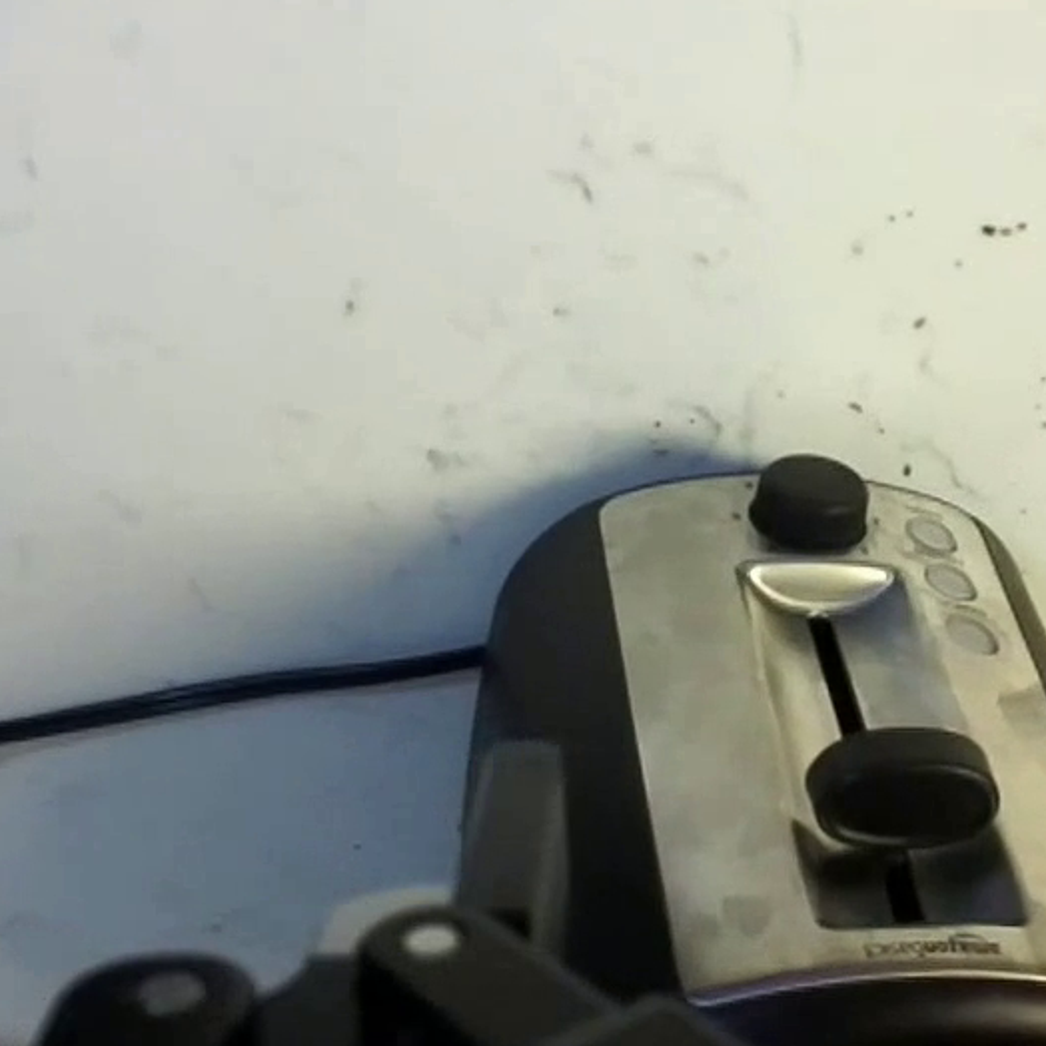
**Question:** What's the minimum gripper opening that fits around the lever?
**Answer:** 0.9 inches

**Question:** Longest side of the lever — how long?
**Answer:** 1.4 inches

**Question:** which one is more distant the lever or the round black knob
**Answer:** the round black knob

